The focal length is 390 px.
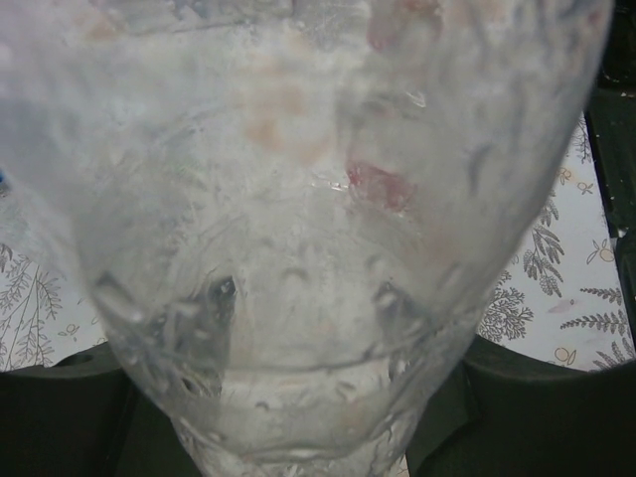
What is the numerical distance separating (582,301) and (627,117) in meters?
0.158

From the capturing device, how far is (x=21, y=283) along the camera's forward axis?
29.8cm

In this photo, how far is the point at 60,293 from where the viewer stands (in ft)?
0.948

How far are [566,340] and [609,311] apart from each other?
0.106ft

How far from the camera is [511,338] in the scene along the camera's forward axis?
0.750 ft

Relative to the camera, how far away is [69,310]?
281mm

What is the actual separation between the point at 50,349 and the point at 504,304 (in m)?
0.305

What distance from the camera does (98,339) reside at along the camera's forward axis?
26.8cm

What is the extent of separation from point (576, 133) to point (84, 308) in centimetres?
38.3

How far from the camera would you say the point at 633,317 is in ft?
0.742

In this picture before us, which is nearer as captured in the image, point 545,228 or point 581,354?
point 581,354

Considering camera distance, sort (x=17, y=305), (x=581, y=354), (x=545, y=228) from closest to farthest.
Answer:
(x=581, y=354) < (x=545, y=228) < (x=17, y=305)

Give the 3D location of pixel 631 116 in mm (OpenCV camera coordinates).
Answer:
(240, -94, 288)

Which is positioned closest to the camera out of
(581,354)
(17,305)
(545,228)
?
(581,354)

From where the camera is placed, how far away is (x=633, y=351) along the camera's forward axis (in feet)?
0.710

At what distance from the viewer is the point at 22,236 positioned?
319 millimetres

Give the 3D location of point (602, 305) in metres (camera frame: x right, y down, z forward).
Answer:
(0.174, 0.038, 0.229)

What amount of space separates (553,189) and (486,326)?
0.115 meters

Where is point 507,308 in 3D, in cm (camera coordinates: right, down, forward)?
(12.1, 4.1, 23.7)

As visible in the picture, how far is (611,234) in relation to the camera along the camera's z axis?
9.81 inches

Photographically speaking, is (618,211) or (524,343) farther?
(618,211)

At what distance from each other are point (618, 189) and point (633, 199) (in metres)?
0.011
